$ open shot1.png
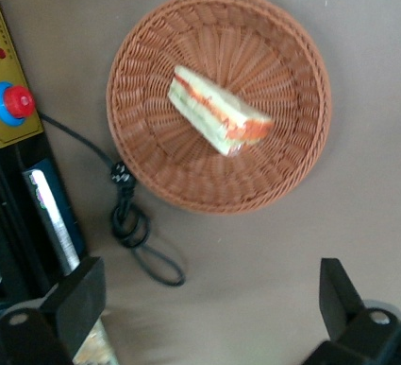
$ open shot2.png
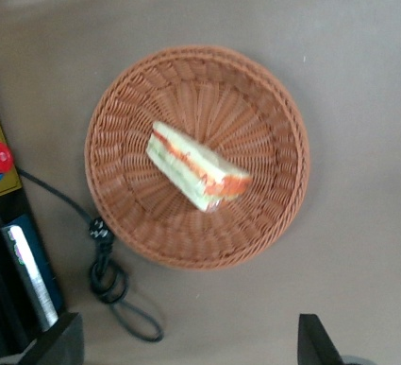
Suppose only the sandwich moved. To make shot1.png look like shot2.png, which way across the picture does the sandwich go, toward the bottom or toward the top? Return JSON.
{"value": "toward the bottom"}
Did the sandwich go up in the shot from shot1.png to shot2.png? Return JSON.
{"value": "no"}
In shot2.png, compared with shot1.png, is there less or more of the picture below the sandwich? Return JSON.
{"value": "less"}
